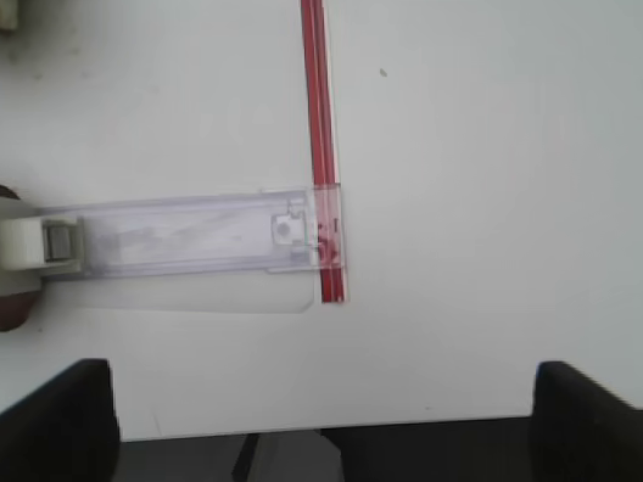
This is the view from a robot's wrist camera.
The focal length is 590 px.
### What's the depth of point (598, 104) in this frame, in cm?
27.0 cm

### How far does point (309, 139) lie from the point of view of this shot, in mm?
271 mm

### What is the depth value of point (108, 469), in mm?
115 mm

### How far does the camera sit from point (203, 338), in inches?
10.7 in

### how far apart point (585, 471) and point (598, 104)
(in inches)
8.5 in

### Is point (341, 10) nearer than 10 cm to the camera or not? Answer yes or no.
No

